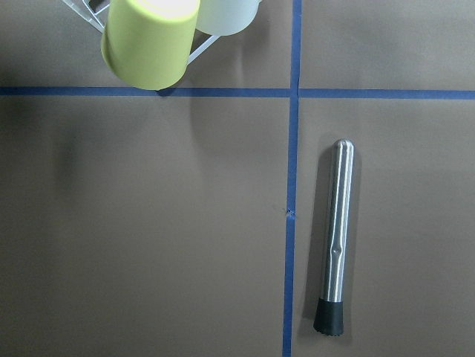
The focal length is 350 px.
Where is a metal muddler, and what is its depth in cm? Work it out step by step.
Position in the image: (329, 317)
Edge pixels: (327, 334), (339, 140)
Apparent span = √((339 − 327)² + (334 − 140)²) = 194 px
Physical span ≈ 20.6 cm
Distance = focal length × physical span / apparent span = 350 × 20.6 / 194 = 37.2 cm
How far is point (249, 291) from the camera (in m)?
0.394
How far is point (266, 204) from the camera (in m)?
0.388
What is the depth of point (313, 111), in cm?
38.1
